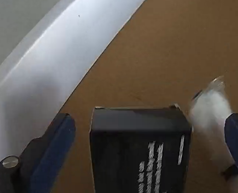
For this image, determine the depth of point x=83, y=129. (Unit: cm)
23.2 cm
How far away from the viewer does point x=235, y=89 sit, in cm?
22.4 cm
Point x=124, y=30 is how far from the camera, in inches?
11.2 in
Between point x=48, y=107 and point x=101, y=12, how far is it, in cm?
11.7 cm
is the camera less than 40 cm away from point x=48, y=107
Yep
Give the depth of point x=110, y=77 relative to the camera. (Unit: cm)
25.6 cm
